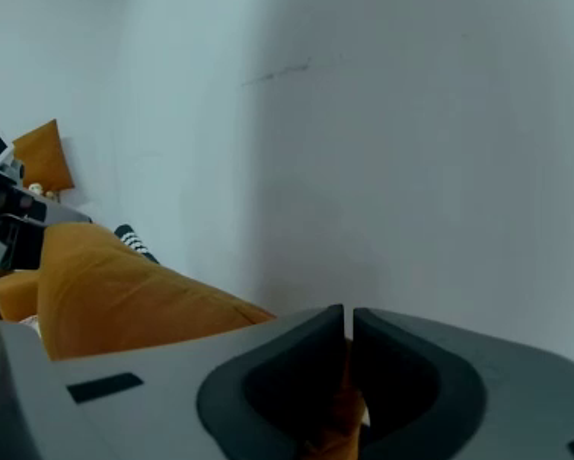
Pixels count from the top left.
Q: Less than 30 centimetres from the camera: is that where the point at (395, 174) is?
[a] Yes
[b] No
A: a
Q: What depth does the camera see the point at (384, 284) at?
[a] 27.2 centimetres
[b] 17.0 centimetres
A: b
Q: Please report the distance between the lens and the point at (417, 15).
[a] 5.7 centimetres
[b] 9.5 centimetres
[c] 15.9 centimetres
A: b
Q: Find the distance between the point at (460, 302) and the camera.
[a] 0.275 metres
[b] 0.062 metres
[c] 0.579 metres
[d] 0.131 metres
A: d
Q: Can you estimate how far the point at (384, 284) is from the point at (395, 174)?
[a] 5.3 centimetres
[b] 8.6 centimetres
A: b
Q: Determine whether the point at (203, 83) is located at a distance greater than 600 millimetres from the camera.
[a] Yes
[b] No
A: b
